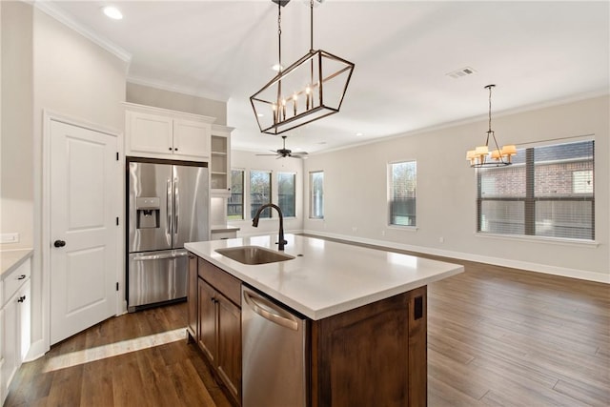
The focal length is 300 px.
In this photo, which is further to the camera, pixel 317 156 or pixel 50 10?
pixel 317 156

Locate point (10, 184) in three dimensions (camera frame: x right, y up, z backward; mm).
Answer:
(-2325, 150, -2330)

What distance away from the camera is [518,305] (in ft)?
11.6

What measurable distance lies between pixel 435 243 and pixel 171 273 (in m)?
5.56

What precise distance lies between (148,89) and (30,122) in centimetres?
192

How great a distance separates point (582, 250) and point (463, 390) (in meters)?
4.29

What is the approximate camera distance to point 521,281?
4543 mm

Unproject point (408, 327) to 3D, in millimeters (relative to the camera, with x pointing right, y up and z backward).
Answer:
(526, -630, -1504)

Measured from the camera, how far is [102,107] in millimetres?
3066

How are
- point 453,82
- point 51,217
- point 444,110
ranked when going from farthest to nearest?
point 444,110
point 453,82
point 51,217

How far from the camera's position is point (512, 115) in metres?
5.45

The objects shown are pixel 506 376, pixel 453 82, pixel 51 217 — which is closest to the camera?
pixel 506 376

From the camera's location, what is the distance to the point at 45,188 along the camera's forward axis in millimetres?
2506

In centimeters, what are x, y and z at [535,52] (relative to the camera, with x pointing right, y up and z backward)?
(256, 168, -329)

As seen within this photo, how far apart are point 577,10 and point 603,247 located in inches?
146

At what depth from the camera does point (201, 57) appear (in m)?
3.40

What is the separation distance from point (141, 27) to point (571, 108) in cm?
617

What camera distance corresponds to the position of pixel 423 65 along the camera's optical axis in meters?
3.61

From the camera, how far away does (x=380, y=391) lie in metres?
1.37

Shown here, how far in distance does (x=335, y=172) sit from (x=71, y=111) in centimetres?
736

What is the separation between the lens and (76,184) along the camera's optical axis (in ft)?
9.13

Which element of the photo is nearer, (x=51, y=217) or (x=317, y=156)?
(x=51, y=217)

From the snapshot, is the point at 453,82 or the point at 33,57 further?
the point at 453,82
